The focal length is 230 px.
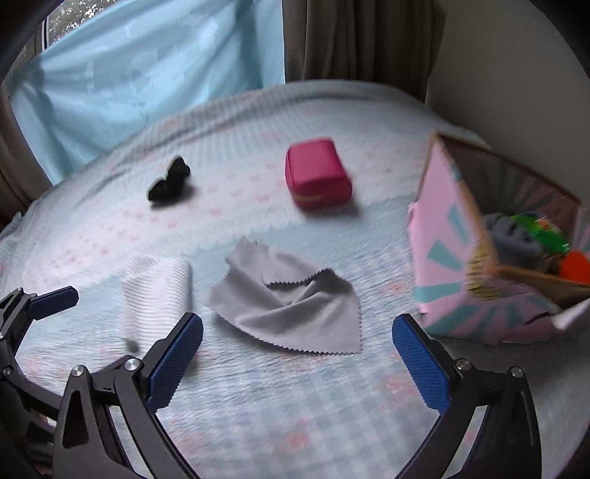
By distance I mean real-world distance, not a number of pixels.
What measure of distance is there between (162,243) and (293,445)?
243mm

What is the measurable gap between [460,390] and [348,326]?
4.56 inches

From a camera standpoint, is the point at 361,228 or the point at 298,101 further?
the point at 298,101

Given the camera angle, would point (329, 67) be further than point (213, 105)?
Yes

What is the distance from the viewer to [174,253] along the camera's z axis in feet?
0.738

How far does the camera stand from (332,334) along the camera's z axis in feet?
0.530

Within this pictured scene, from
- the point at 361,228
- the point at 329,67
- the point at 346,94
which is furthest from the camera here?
the point at 329,67

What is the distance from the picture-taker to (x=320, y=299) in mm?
178

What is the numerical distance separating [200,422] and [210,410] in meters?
0.014

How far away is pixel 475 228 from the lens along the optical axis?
3.93 inches

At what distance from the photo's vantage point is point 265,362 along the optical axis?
15.3cm

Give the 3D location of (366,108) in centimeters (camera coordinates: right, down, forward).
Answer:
(17.1, -34.2, 44.6)

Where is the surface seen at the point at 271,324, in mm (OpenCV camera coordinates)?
(-18, 55, 165)

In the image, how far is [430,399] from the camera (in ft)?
0.204

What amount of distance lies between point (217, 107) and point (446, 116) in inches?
29.59

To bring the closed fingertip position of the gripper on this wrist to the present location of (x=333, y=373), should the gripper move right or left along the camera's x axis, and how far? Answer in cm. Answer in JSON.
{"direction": "right", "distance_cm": 2.6}

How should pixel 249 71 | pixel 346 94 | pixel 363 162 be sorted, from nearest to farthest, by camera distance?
pixel 363 162 < pixel 346 94 < pixel 249 71

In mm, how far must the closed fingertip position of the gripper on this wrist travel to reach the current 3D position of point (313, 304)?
48

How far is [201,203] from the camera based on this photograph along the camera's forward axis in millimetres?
272

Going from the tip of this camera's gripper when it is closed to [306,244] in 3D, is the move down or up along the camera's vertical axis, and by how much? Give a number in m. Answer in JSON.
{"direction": "up", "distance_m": 0.043}

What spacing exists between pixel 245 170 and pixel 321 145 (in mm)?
117

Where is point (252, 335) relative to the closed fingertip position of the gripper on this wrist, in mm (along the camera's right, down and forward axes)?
(-33, 26, 32)

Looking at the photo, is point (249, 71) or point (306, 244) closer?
point (306, 244)

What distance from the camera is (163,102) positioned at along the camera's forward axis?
0.607 metres

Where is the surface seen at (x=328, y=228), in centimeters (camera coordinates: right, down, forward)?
(3.4, -2.4, 23.1)

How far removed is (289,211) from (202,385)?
19.4 cm

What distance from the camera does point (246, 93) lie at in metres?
0.445
